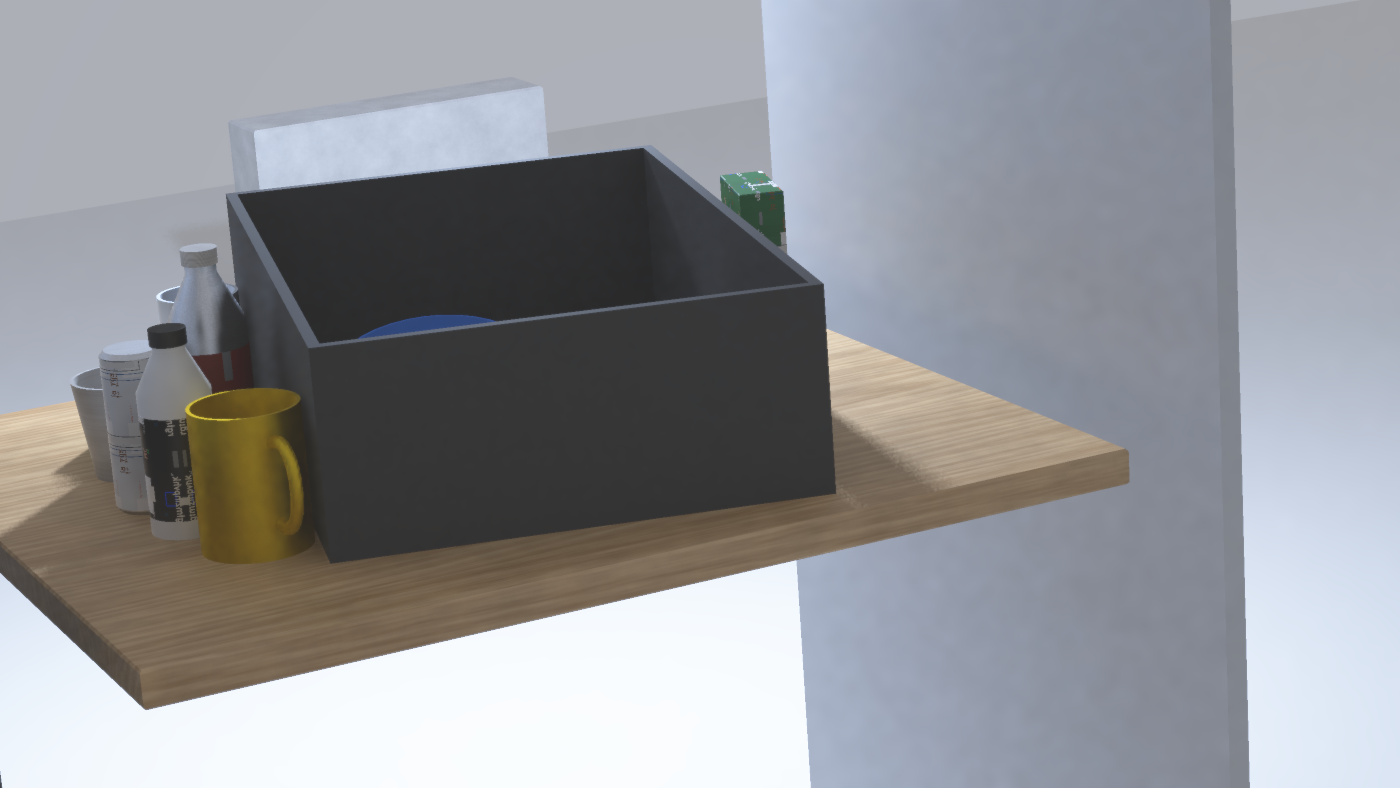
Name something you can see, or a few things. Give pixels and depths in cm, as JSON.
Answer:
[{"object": "mug", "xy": [250, 475], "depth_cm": 253.8}]

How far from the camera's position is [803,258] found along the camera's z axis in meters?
3.32

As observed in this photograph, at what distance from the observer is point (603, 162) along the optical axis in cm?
312.8

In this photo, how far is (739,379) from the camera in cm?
258.4

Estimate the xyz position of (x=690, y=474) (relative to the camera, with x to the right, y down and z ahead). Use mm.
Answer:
(-7, 62, 2594)

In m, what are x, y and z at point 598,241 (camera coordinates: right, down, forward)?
(-0.095, -0.143, 3.146)

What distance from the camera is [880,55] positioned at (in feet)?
10.19

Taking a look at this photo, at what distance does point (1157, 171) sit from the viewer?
272.9 cm

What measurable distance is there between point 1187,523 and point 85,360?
3599 mm

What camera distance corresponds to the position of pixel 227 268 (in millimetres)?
6676

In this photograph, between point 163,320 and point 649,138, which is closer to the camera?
point 163,320

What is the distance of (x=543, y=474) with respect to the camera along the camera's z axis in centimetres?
256.6

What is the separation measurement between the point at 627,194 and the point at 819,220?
0.23m

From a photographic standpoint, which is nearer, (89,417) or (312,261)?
(89,417)

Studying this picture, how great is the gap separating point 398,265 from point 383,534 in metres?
0.60

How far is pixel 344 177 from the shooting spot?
231.16 inches

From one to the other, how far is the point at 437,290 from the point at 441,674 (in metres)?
1.31

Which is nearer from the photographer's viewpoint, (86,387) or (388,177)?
(86,387)
